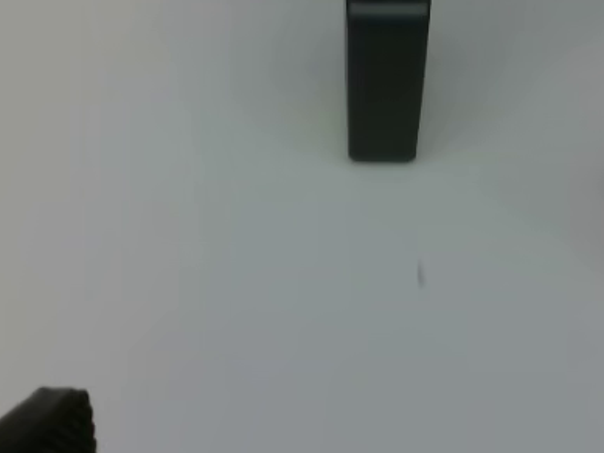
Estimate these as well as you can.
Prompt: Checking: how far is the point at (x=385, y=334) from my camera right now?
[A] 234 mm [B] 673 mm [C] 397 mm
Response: [C] 397 mm

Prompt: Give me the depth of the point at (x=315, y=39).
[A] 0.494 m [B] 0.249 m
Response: [A] 0.494 m

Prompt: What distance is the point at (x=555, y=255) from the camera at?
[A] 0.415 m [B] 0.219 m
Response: [A] 0.415 m

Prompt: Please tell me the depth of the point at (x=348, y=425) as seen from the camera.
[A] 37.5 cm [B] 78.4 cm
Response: [A] 37.5 cm

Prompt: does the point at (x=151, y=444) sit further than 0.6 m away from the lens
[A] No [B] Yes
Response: [A] No

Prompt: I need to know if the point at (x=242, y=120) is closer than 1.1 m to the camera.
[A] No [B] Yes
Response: [B] Yes

